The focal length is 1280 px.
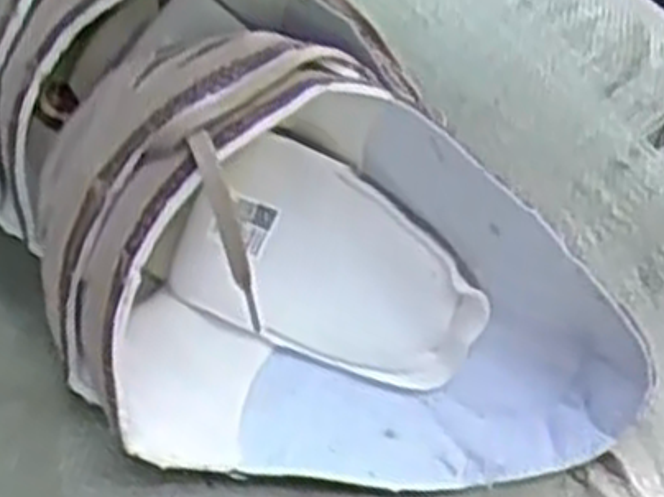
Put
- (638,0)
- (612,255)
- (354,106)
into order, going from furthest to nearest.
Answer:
1. (638,0)
2. (612,255)
3. (354,106)

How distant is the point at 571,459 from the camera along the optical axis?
1.874ft

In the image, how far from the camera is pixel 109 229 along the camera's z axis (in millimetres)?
491

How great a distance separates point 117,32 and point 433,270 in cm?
18.4

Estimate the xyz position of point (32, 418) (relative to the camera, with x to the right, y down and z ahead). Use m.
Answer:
(-0.126, 0.072, 0.559)

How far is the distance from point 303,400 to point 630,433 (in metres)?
0.15

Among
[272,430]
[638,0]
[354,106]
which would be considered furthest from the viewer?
[638,0]

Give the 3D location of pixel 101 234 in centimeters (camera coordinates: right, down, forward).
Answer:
(-8.7, -0.5, 49.5)

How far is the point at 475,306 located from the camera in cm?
55.2

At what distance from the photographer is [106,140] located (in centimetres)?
50.0

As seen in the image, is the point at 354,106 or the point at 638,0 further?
the point at 638,0

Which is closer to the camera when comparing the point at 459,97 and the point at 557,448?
the point at 557,448

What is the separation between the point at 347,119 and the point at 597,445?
0.19 metres

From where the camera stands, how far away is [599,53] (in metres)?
0.69

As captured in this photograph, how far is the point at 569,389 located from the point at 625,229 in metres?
0.10

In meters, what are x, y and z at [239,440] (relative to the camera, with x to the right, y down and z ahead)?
(-0.038, 0.080, 0.544)

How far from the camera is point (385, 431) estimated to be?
565 millimetres

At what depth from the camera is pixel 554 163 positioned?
64.5cm

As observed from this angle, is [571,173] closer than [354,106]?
No

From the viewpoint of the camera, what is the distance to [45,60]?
51.0 centimetres

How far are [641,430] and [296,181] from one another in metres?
0.20

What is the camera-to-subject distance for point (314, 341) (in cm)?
56.6

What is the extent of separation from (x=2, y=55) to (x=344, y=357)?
7.57 inches
